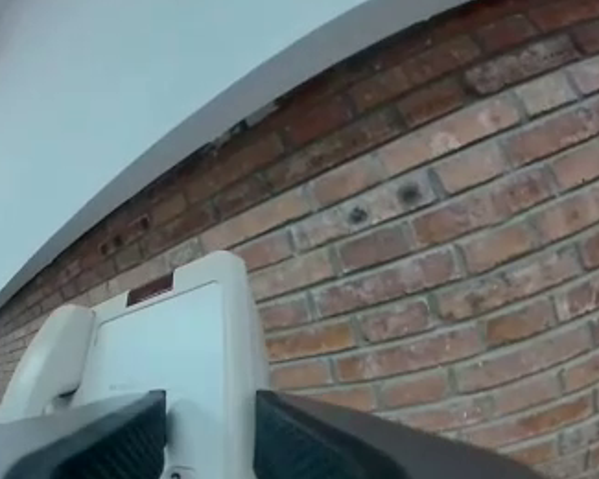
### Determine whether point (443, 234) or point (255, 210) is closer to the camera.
Point (443, 234)

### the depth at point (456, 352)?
42.5 cm

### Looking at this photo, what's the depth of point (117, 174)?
45.5 cm

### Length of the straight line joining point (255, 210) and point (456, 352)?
41.8 cm

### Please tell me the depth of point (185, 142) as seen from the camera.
47.0 cm

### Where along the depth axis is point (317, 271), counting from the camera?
49.1 cm

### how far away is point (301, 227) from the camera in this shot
50.1 cm

